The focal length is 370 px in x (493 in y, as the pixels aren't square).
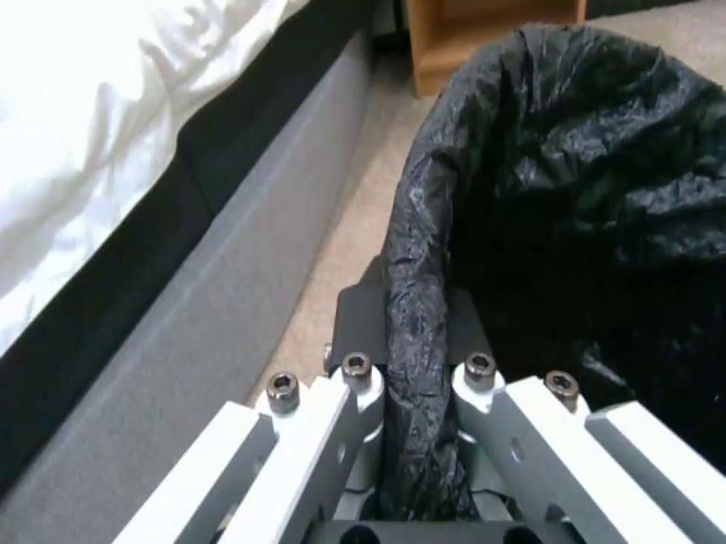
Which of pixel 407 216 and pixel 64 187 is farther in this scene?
pixel 64 187

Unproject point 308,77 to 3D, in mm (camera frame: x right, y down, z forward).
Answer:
(-103, -277, 691)

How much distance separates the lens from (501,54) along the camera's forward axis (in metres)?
0.15

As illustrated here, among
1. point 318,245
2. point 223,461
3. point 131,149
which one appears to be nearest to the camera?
point 223,461

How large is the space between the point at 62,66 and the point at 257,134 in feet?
0.97

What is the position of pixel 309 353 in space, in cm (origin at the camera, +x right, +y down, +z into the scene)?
(-8.6, 9.4, 58.2)

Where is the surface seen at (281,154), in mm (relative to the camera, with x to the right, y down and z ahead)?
(-136, -149, 611)

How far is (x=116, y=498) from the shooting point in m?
0.40

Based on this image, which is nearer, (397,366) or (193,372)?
(397,366)

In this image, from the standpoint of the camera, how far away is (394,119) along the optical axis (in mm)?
988

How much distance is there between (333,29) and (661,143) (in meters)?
0.72

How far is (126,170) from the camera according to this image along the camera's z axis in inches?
13.69

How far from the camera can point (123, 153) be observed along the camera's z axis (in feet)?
1.12

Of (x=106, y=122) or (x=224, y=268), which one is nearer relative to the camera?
(x=106, y=122)

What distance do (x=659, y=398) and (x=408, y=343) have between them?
0.593 feet

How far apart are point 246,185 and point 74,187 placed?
26.0cm

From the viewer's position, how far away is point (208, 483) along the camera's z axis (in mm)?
74

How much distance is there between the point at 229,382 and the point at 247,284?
0.352 feet

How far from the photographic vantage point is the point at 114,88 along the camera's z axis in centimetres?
31.7

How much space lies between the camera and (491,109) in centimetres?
14.6

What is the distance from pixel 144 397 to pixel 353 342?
1.289 feet

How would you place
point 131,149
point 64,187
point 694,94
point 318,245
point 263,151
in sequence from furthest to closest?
point 318,245, point 263,151, point 131,149, point 64,187, point 694,94

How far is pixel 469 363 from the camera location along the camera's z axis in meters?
0.10
